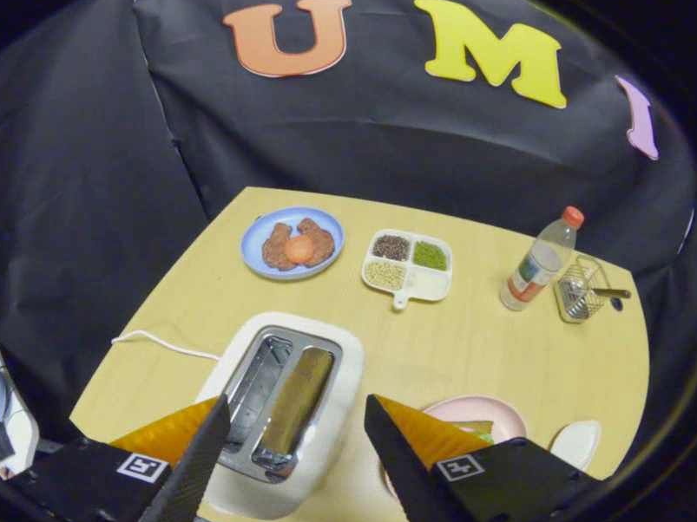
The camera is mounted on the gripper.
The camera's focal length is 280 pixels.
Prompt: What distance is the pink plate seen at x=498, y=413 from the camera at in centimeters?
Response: 28.6 cm

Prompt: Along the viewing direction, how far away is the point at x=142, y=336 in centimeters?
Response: 37.9 cm

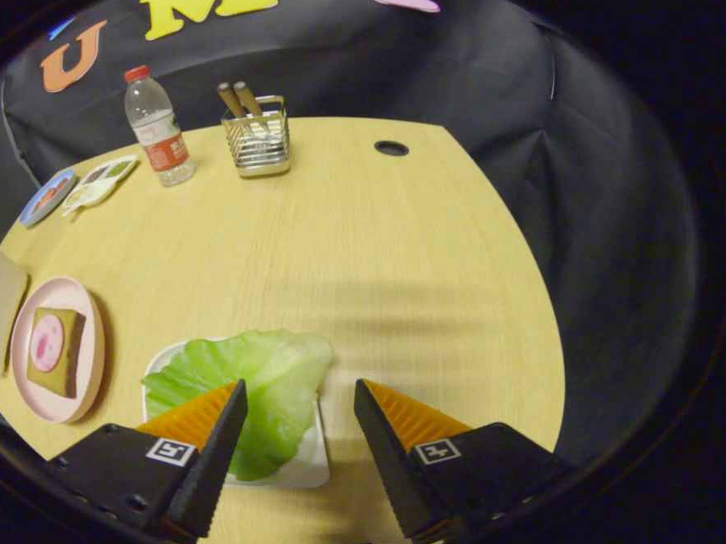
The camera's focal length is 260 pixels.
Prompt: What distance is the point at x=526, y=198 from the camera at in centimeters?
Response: 63.6 cm

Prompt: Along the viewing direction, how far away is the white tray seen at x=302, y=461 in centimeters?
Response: 12.8 cm

